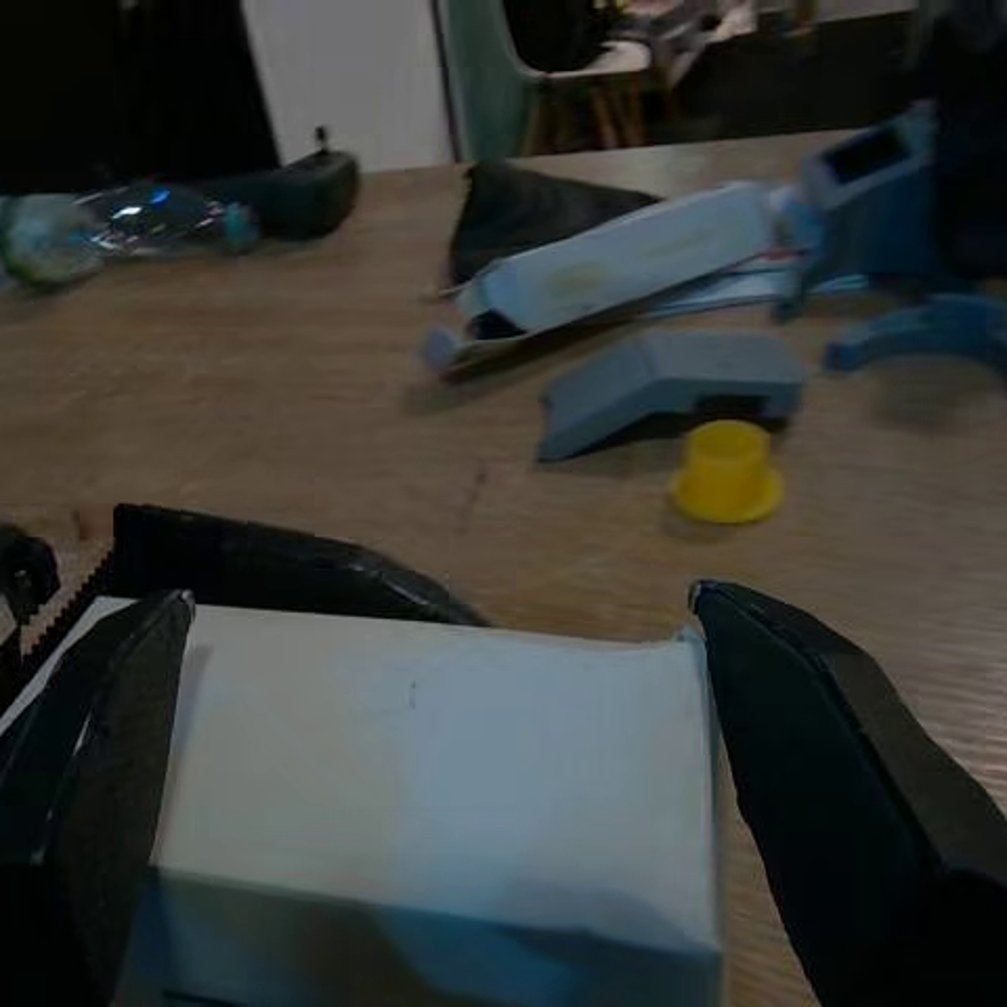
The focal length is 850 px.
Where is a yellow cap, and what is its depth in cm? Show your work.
Position in the image: (729, 483)
Edges: (682, 472), (775, 472)
Span in the image = 775 − 682 = 93 px
Real span ≈ 2.4 cm
Distance = focal length × real span / span in the image = 850 × 2.4 / 93 = 21.9 cm
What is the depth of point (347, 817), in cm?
9.6
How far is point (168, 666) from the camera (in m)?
0.094
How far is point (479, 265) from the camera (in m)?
0.399
